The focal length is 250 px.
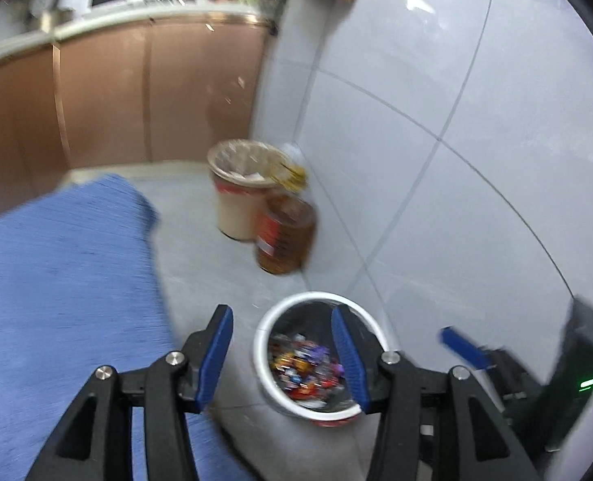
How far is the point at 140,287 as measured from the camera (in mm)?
190

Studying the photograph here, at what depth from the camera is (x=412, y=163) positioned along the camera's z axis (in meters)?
0.38

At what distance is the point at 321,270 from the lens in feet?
2.40

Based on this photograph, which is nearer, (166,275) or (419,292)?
(419,292)

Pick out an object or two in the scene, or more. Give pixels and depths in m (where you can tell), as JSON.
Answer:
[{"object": "cabinets", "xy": [103, 97], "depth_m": 0.652}, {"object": "beige bin", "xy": [238, 211], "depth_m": 0.772}, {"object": "cloth", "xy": [55, 280]}, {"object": "tiles", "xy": [449, 215], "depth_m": 0.309}]

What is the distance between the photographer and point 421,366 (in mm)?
345

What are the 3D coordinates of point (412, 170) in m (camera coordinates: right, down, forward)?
(0.195, -0.117, 0.375)

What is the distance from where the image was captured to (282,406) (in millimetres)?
319

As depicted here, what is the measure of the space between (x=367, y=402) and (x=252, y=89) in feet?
3.45

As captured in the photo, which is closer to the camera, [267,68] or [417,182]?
[417,182]

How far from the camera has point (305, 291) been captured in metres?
0.81

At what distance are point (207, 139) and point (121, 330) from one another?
0.99 meters

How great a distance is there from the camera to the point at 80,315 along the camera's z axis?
150 mm

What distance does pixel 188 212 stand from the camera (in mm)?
922

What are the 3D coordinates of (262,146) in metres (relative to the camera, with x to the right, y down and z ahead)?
(-0.121, -0.345, 0.860)

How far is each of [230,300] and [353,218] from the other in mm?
428

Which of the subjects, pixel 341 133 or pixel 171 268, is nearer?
pixel 341 133

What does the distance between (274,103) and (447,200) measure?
68.4 cm
